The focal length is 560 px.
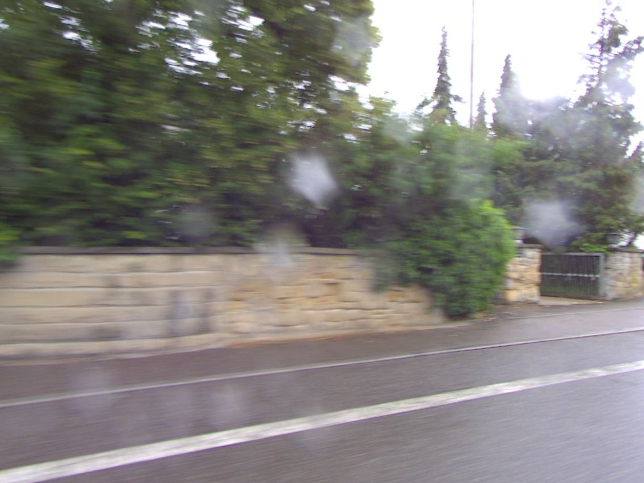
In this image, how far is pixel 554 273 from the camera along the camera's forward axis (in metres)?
18.2

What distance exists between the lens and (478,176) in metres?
8.46

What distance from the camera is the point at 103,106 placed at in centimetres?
628

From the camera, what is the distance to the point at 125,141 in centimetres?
621

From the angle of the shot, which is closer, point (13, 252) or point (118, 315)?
point (13, 252)

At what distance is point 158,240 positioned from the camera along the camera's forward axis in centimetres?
643

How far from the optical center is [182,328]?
651 cm

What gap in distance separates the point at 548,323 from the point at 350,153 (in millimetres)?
4384

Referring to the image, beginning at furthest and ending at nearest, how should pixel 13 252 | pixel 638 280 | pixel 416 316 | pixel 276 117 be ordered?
1. pixel 638 280
2. pixel 416 316
3. pixel 276 117
4. pixel 13 252

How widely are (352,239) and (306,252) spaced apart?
749mm

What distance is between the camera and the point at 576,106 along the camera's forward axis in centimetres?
1561

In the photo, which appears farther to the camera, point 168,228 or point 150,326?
point 168,228

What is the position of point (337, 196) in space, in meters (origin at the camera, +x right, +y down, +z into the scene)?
(0.19, -0.58, 7.51)

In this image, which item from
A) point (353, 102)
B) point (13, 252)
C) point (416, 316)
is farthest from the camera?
point (416, 316)

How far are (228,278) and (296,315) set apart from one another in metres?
1.12

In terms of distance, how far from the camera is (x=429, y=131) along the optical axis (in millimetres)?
7790

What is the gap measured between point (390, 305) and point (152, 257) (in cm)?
381

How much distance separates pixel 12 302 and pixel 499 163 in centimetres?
628

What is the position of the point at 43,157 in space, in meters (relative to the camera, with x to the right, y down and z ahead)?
(-2.94, -0.85, 5.66)

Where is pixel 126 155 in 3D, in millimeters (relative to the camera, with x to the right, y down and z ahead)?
(-2335, -985, 6488)

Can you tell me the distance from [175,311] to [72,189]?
1744 mm

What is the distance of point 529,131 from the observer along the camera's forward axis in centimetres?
1895

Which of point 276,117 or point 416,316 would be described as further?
point 416,316
